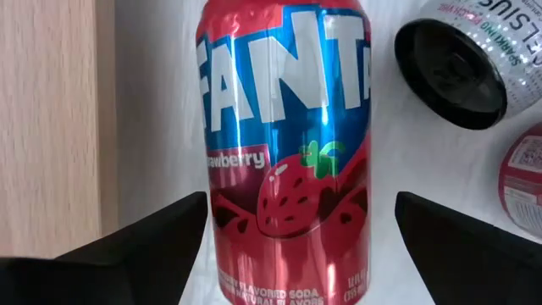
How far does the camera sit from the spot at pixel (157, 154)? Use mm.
The spot at pixel (157, 154) sits about 149 millimetres away.
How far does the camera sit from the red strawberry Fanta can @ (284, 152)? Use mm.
The red strawberry Fanta can @ (284, 152) sits about 79 millimetres away.
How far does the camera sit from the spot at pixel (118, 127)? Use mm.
The spot at pixel (118, 127) sits about 148 millimetres away.
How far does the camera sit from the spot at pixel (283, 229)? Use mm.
The spot at pixel (283, 229) sits about 82 millimetres away.
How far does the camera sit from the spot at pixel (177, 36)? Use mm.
The spot at pixel (177, 36) sits about 141 millimetres away.
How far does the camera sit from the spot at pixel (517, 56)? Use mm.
The spot at pixel (517, 56) sits about 86 millimetres away.
